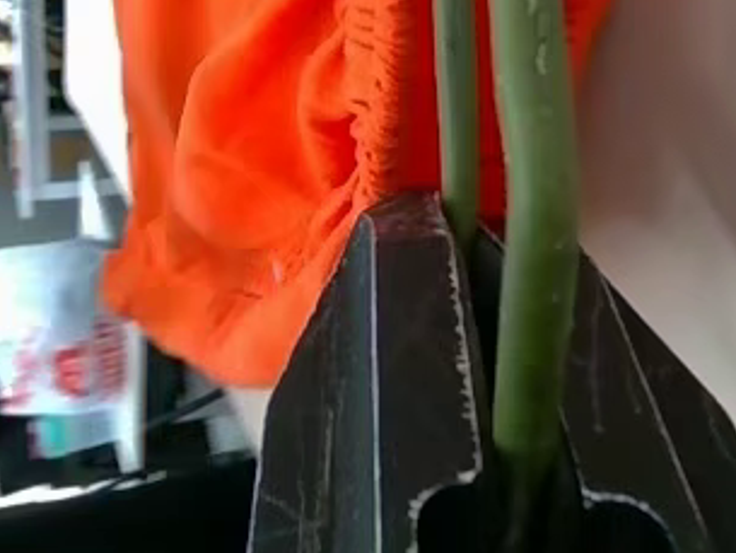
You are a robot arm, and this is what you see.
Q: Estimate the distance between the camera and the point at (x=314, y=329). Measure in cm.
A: The point at (x=314, y=329) appears at a camera distance of 7.3 centimeters.
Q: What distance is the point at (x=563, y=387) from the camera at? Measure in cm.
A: Relative to the camera, the point at (x=563, y=387) sits at a depth of 6.5 centimeters.
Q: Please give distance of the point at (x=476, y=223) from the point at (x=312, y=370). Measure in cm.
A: The distance of the point at (x=476, y=223) from the point at (x=312, y=370) is about 2.4 centimeters.
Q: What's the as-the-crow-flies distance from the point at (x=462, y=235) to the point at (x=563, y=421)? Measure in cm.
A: Measured in 3D, the distance from the point at (x=462, y=235) to the point at (x=563, y=421) is 2.4 centimeters.
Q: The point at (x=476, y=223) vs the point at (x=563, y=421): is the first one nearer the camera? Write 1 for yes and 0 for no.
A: 0
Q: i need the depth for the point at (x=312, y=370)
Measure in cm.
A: The point at (x=312, y=370) lies at roughly 6.9 centimeters from the camera.
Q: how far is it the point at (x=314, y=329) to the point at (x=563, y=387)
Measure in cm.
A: Measured point to point, the point at (x=314, y=329) and the point at (x=563, y=387) are 1.9 centimeters apart.
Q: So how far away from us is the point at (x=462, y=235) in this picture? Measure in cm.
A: From where the picture was taken, the point at (x=462, y=235) is about 8.4 centimeters away.
